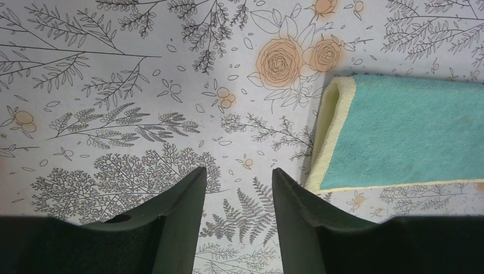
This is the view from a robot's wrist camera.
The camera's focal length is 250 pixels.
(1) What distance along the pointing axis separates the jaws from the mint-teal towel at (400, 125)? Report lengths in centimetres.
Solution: Looks like 8.5 centimetres.
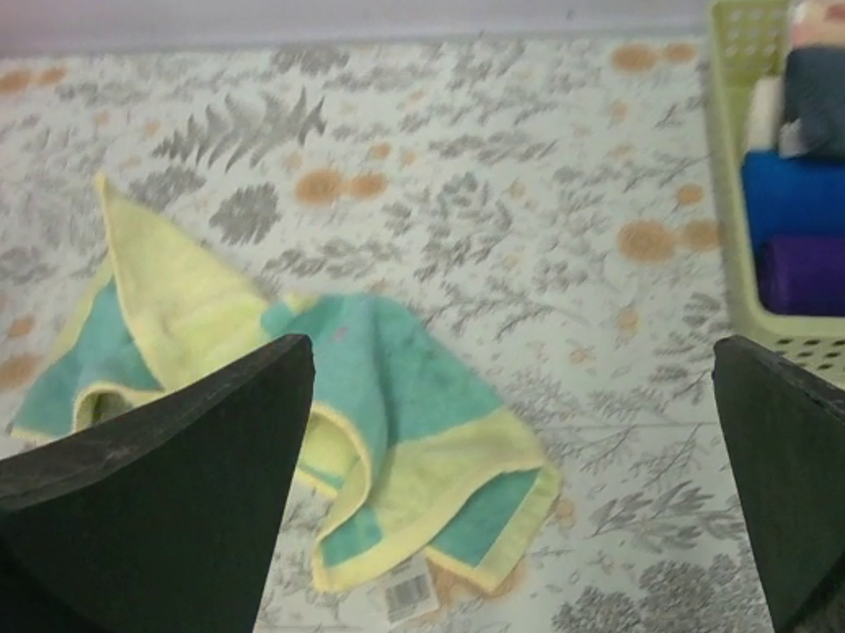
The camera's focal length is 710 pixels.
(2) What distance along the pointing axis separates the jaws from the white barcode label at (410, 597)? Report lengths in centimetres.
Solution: Looks like 2.2 centimetres.
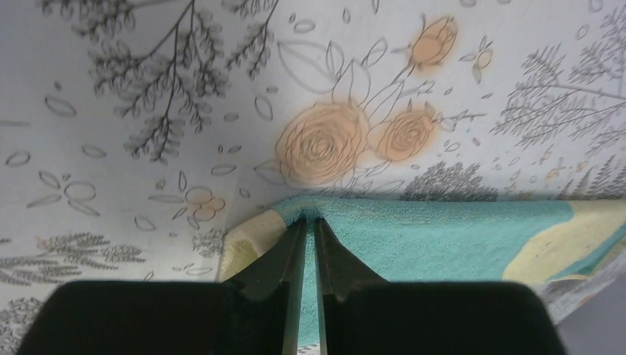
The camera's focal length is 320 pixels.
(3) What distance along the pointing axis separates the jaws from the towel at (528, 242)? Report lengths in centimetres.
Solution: Looks like 4.6 centimetres.
